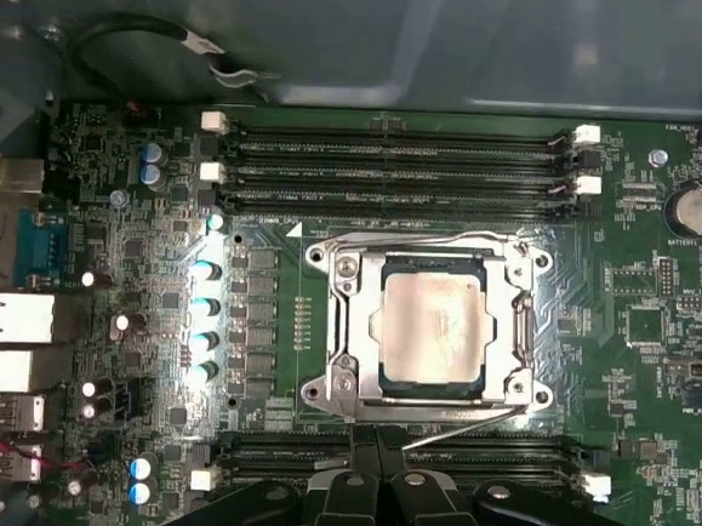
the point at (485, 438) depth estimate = 0.19 m
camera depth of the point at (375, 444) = 0.14 m
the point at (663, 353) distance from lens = 0.20 m
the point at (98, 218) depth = 0.20 m
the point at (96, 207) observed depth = 0.20 m
